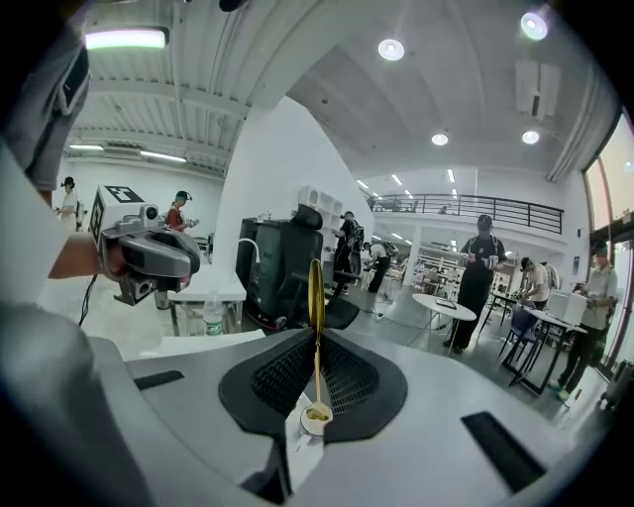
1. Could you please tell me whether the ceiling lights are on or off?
The ceiling lights are on.
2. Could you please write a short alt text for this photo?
Wide-angle gripper view of a bright, white-walled workspace where several people are standing around tables.
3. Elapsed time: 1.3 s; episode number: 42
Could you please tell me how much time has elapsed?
The elapsed time is 1.3 s.
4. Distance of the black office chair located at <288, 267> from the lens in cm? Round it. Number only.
105
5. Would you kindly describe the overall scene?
This is a fisheye view of a large, bright indoor space with white walls, a high ceiling and an upper level with a dark railing. Several people, some wearing caps, are standing near tables, and there is a black office chair near the middle. In the foreground are pale gripper parts with black textured pads, and a hand on the left is holding a grey and white device.
